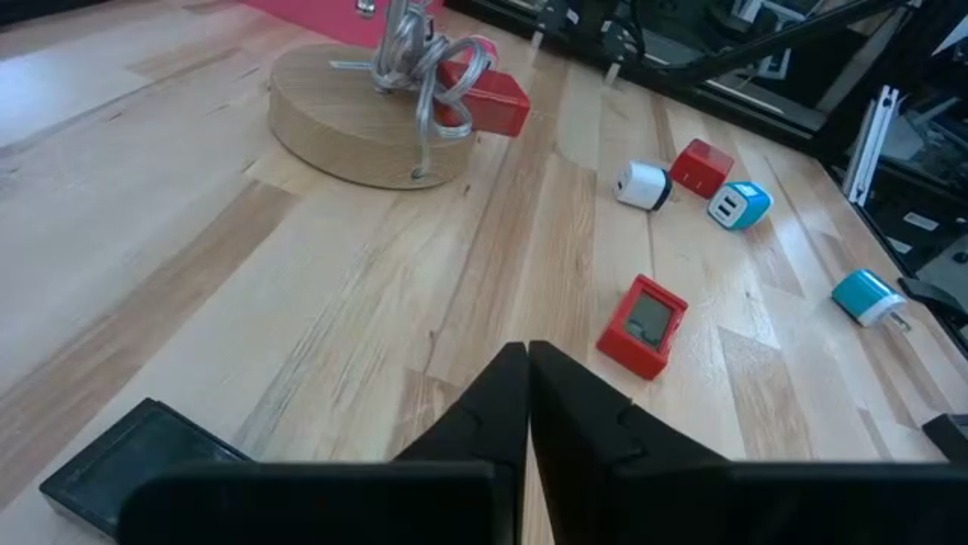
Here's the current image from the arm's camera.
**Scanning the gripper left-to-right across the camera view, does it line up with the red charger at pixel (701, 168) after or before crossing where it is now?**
after

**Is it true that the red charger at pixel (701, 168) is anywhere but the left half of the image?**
yes

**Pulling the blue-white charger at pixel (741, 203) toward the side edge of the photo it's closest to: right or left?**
right

